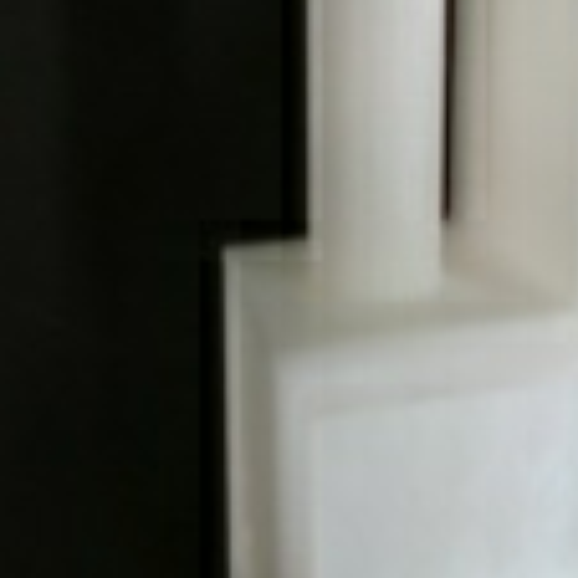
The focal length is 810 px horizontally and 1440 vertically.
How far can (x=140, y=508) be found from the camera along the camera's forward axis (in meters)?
0.13

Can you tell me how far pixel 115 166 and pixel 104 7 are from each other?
1.3cm

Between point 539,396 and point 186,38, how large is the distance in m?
0.07

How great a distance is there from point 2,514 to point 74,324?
2.0cm

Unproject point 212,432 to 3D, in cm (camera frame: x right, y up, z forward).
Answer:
(-1.2, -1.3, 12.9)

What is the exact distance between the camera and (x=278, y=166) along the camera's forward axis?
0.13m

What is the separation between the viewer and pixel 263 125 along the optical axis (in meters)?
0.12

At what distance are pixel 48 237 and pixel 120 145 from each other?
0.52 inches

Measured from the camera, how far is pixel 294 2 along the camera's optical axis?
12.4cm

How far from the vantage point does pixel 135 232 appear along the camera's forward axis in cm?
12.2

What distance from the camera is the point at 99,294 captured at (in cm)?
12.1

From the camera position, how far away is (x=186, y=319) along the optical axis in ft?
0.41

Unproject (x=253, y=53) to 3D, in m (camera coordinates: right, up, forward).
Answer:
(-0.005, 0.020, 0.123)

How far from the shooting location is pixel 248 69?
12.3cm

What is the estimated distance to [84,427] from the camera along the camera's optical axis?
123 mm

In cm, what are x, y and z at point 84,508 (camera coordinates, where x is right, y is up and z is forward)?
(-3.2, -1.9, 12.4)
